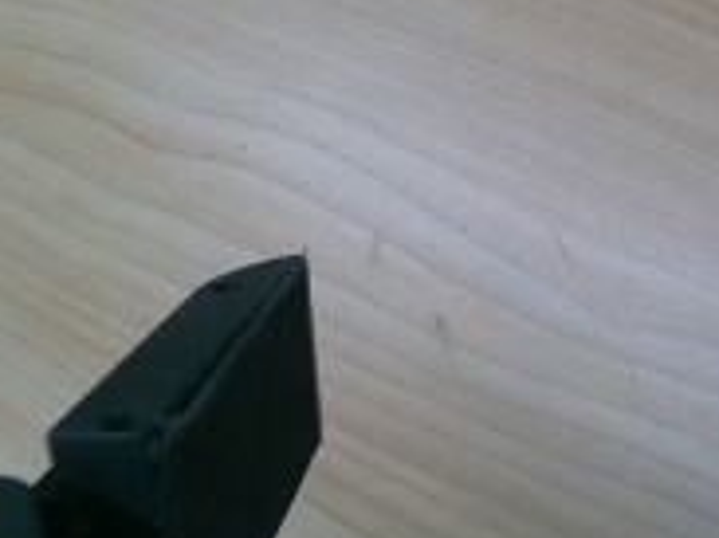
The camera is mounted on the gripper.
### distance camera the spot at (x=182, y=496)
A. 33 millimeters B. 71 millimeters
B.

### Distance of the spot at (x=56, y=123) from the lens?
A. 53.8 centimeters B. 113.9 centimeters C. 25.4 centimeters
C.

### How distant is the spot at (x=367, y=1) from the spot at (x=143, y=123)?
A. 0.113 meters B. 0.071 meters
B.

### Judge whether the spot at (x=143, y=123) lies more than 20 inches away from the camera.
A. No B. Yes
A.

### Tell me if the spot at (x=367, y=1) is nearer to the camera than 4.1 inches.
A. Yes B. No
B.

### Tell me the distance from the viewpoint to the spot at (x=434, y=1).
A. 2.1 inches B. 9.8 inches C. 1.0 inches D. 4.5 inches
B.

